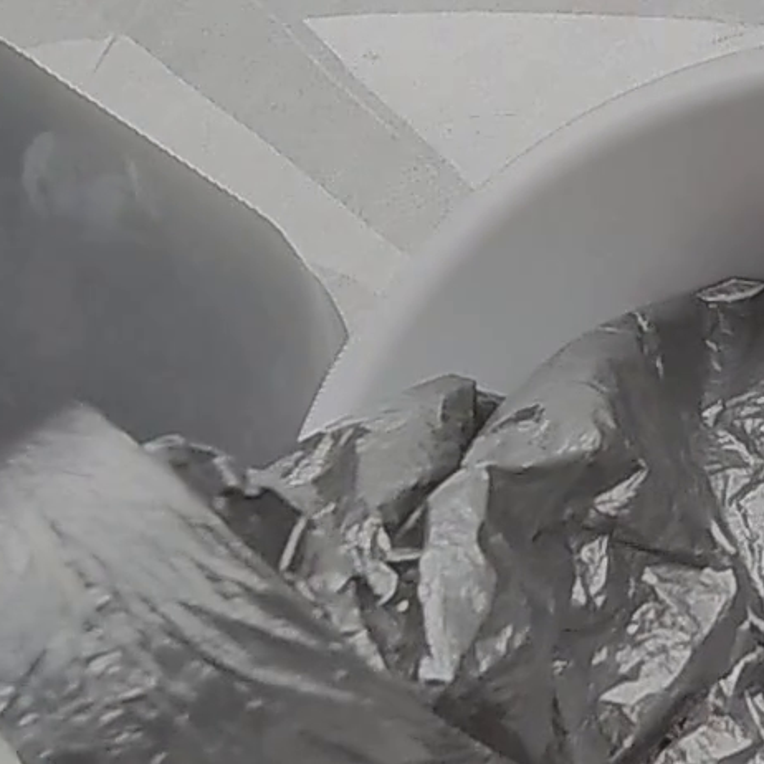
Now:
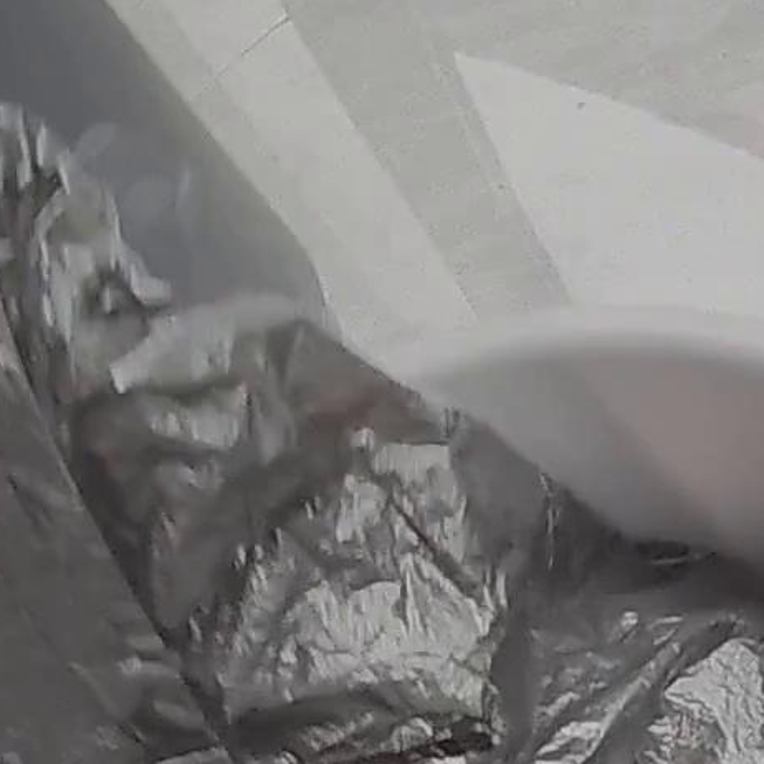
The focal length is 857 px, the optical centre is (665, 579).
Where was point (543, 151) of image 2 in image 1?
[441, 40]
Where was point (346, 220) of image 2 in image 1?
[272, 178]
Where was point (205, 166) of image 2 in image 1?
[142, 156]
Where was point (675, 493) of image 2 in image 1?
out of view
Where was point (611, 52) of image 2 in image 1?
out of view
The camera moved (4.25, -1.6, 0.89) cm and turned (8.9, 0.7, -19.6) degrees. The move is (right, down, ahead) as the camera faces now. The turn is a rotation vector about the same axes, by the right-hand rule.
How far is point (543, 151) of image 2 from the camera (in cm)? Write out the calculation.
Match in image 1: (441, 40)
Lens distortion: too large to triangulate
Estimated depth ≈ 53.5 cm
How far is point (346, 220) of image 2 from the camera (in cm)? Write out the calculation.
Match in image 1: (272, 178)
Lens distortion: too large to triangulate
Estimated depth ≈ 55.5 cm
